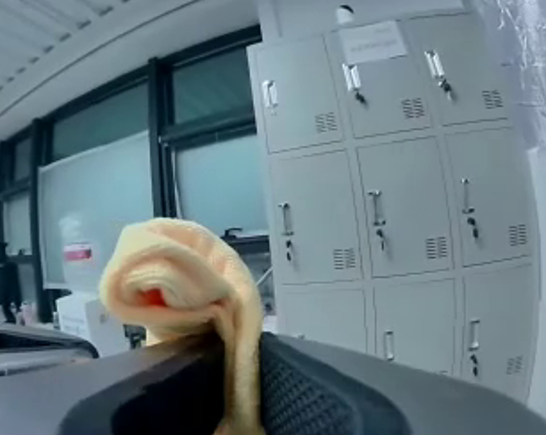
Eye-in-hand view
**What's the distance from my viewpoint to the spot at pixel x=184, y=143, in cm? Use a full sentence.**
From the lens, the spot at pixel x=184, y=143 is about 194.3 cm away.

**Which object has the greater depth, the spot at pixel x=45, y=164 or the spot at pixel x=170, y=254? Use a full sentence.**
Of the pair the spot at pixel x=45, y=164 and the spot at pixel x=170, y=254, the one farther out is the spot at pixel x=45, y=164.

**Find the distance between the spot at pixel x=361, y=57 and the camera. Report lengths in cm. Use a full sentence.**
Measured from the camera, the spot at pixel x=361, y=57 is 87.7 cm away.

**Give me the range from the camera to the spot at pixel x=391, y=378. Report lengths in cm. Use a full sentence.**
Relative to the camera, the spot at pixel x=391, y=378 sits at a depth of 6.9 cm.

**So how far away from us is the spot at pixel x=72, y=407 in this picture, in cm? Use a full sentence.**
The camera is separated from the spot at pixel x=72, y=407 by 4.5 cm.

